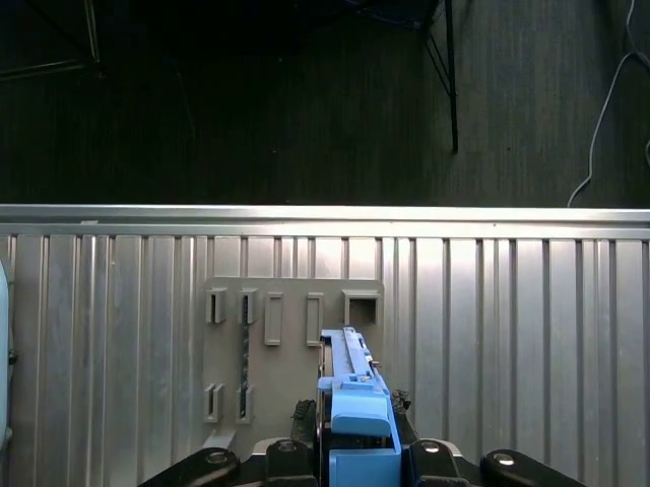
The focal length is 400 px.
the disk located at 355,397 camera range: 13 cm
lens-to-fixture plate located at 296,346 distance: 45 cm
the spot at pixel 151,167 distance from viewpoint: 127 cm
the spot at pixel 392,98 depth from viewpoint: 126 cm
